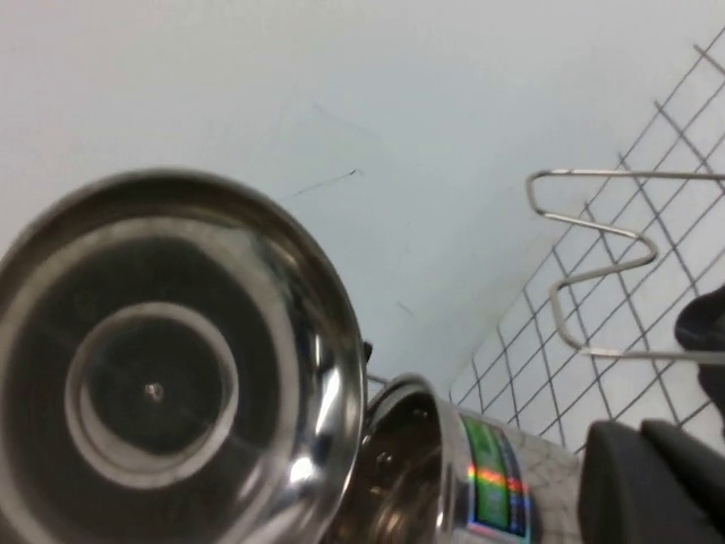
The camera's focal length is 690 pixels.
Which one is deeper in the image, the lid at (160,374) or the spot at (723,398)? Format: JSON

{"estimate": "spot at (723,398)"}

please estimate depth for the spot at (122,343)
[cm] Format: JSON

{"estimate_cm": 32.2}

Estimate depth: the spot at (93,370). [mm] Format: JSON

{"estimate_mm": 319}

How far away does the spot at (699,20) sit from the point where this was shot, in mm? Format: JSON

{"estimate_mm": 528}

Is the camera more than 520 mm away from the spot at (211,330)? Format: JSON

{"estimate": false}

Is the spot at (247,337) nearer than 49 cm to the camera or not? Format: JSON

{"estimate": true}

